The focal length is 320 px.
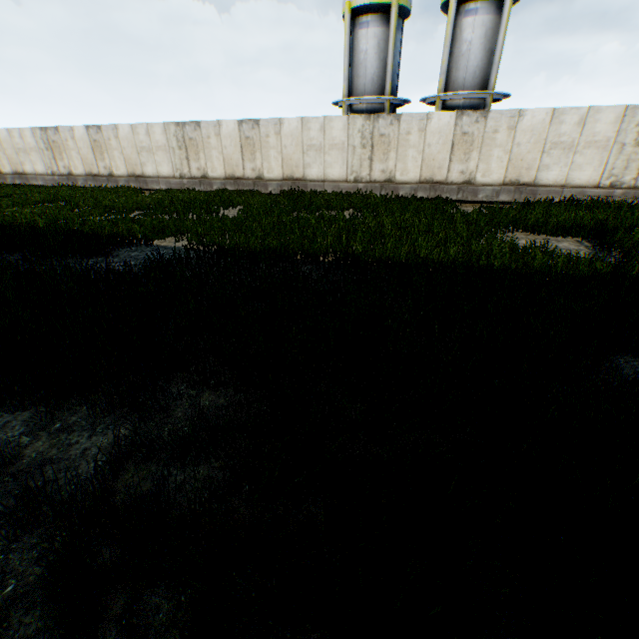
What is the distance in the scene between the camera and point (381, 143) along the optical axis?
50.8 ft

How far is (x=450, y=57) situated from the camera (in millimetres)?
18266

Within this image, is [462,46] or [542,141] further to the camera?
[462,46]

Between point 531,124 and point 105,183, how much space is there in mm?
24908

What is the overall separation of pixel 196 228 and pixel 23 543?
29.1 ft

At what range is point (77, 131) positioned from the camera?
20.6 metres

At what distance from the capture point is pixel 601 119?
41.7ft

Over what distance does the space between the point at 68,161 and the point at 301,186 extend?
56.2 ft

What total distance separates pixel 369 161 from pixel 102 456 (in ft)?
54.7

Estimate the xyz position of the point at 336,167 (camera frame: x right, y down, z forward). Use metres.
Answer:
(0.91, -7.92, 16.62)

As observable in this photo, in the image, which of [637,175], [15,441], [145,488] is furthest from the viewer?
[637,175]

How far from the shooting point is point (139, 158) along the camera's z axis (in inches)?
790

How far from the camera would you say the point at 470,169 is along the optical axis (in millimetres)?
14820

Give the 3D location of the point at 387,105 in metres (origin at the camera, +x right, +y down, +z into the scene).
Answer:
(4.22, -13.22, 19.72)

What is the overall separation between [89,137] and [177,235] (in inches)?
708

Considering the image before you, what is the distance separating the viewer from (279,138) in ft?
55.4

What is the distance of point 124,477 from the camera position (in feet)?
8.28

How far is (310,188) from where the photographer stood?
57.4 feet

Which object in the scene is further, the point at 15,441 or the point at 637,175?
the point at 637,175

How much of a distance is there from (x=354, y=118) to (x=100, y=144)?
16664 mm

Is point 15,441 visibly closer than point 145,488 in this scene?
No

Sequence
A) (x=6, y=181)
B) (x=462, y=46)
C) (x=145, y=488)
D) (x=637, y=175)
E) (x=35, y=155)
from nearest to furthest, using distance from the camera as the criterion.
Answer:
(x=145, y=488) < (x=637, y=175) < (x=462, y=46) < (x=35, y=155) < (x=6, y=181)

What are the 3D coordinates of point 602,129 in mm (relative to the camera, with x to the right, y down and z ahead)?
(11365, -7637, 12828)
